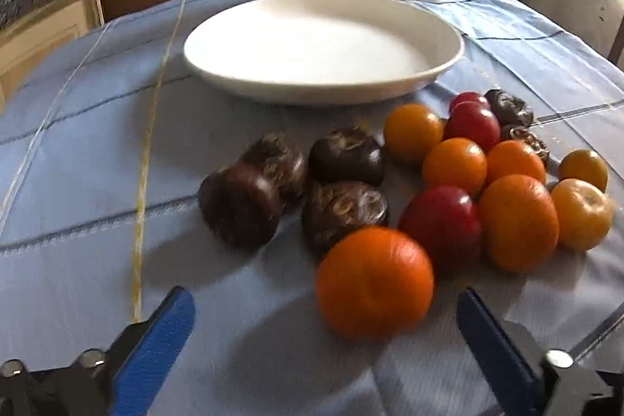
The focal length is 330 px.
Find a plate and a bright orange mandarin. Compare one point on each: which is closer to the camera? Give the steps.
Plate: pixel (316, 48), depth ≈ 29.9 cm
Bright orange mandarin: pixel (375, 278), depth ≈ 11.0 cm
Compare the depths: 11.0 < 29.9
Answer: bright orange mandarin
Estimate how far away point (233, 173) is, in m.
0.15
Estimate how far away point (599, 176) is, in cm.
15.6
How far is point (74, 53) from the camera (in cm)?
39.8
